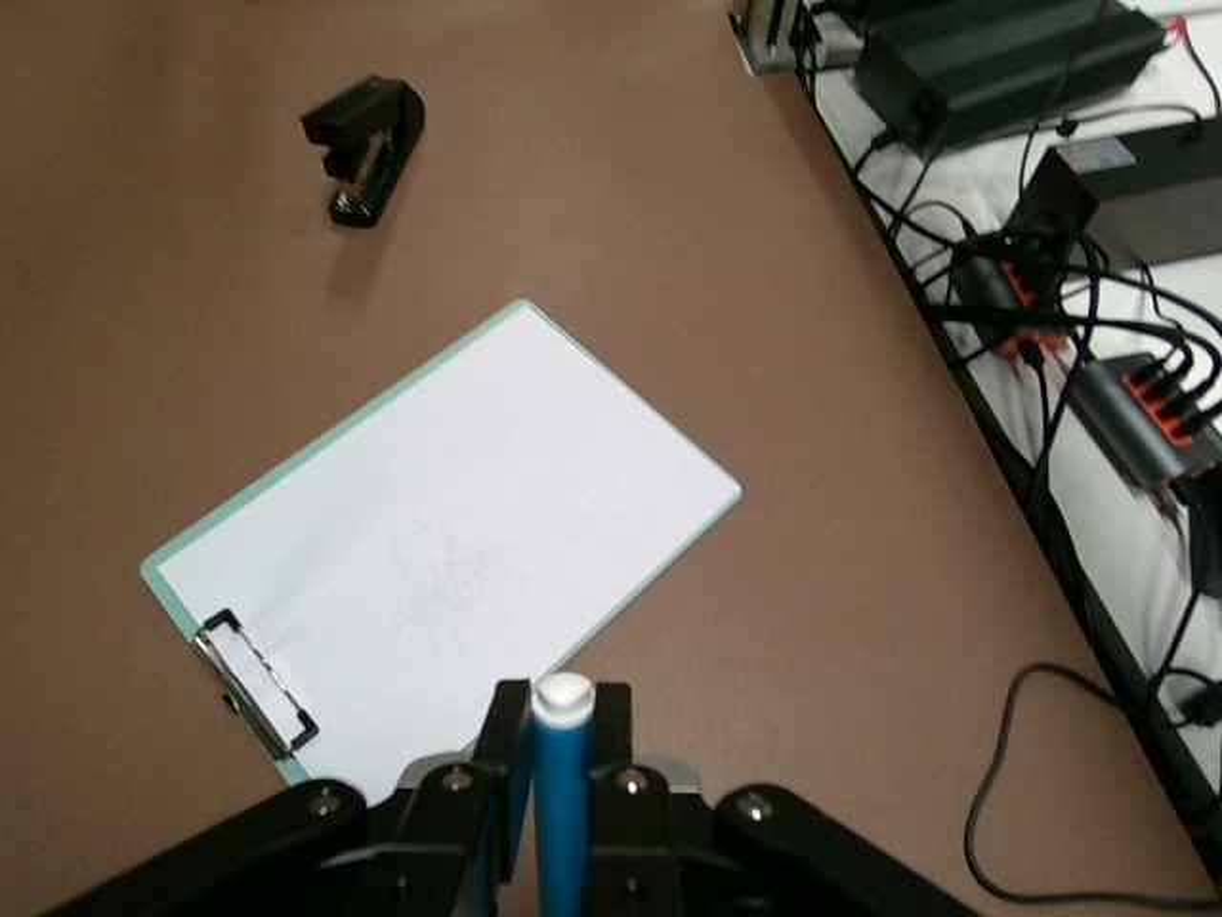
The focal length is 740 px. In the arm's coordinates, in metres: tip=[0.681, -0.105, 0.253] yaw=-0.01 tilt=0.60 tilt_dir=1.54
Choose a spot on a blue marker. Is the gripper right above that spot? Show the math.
Blue marker: at (562, 801)
Going straight down, the gripper lands at: (567, 730)
Offset right in the image ≈ 0.000 m
Offset up in the image ≈ -0.015 m
Image right, in the arm's axes = (cos(yaw), sin(yaw)) = (cos(-0.01), sin(-0.01)) = (1.000, -0.010)
Image up, in the arm's axes = (-sin(yaw), cos(yaw)) = (0.010, 1.000)
Move = offset right · image right + offset up · image up = 0.000 · (1.000, -0.010) + (-0.015) · (0.010, 1.000) = (0.000, -0.015) m
Target = tip + move = (0.681, -0.105) + (0.000, -0.015) = (0.681, -0.120) m
Distance to move = √(0.000² + (-0.015)²) = 0.015 m
Lined up (within 0.02 m)? 0.015 < 0.02, so yes
